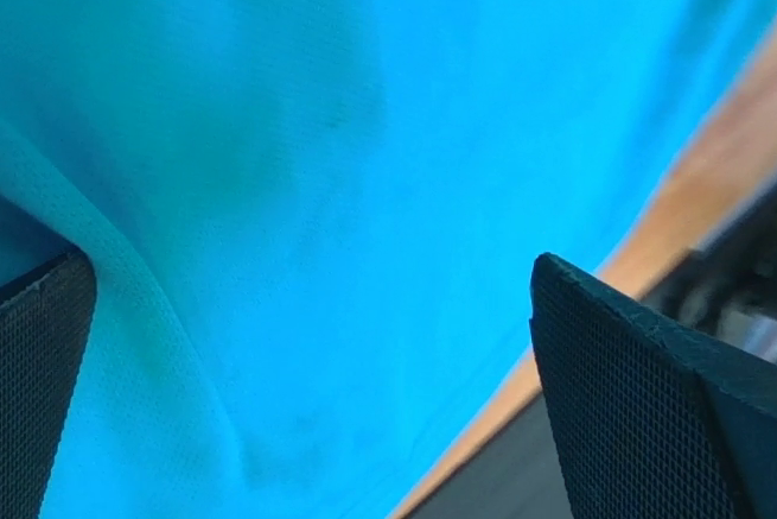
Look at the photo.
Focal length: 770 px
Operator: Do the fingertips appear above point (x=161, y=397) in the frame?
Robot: yes
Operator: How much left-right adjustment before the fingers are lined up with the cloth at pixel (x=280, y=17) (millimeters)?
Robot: 6 millimetres to the left
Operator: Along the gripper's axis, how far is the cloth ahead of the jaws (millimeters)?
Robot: 49 millimetres
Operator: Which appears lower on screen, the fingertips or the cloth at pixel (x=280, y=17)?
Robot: the fingertips
